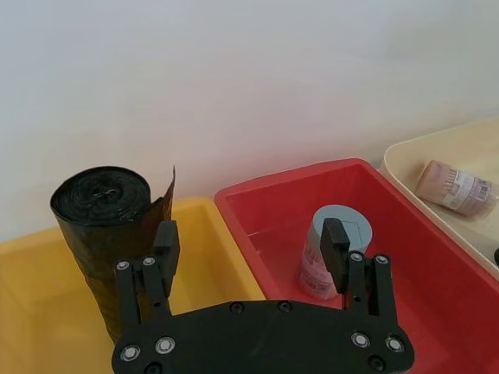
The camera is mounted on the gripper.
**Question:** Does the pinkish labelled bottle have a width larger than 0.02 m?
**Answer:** Yes

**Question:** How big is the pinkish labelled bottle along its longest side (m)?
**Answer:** 0.097 m

